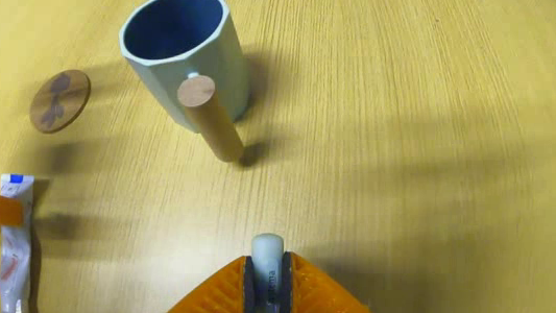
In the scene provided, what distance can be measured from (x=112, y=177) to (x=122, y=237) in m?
0.06

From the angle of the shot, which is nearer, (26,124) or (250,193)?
(250,193)

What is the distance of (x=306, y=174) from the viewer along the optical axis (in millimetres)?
258

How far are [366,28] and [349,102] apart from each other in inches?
4.09

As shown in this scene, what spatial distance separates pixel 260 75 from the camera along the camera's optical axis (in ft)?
0.98

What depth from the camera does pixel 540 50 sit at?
27.7 centimetres

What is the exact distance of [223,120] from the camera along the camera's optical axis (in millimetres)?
203

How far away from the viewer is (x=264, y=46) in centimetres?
31.4

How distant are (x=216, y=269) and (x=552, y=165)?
0.31 meters

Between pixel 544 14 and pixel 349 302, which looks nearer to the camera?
pixel 349 302

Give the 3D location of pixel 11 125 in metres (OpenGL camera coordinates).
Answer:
(-0.321, 0.032, -0.310)

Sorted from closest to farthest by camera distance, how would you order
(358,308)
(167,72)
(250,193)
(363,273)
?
(358,308) → (167,72) → (363,273) → (250,193)

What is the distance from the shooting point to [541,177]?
230 millimetres

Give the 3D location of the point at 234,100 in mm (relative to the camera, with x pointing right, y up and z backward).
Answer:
(-34, 49, -257)

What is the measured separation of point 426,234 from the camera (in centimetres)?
22.9

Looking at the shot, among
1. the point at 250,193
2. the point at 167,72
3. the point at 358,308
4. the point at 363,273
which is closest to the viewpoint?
the point at 358,308

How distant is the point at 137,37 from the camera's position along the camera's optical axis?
0.714 ft

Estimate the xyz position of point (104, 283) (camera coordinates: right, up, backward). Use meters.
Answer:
(-0.142, -0.124, -0.235)

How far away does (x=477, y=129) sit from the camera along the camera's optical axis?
255 millimetres

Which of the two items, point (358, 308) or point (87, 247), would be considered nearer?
point (358, 308)

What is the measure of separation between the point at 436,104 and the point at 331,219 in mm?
146

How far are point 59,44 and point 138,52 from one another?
245 mm

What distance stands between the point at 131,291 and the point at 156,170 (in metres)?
0.12
